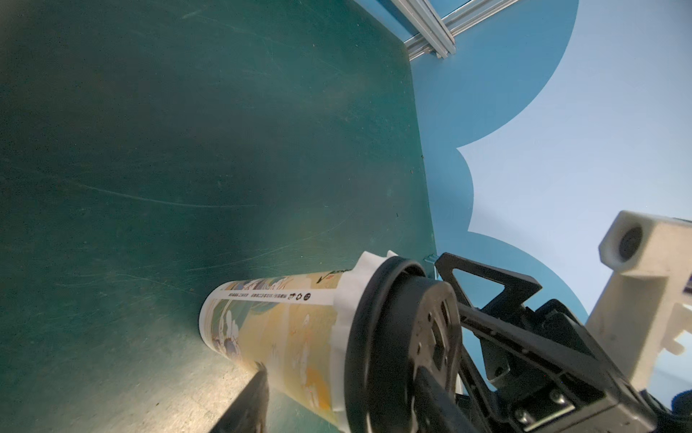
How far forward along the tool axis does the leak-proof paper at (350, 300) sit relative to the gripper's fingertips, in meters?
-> 0.016 meters
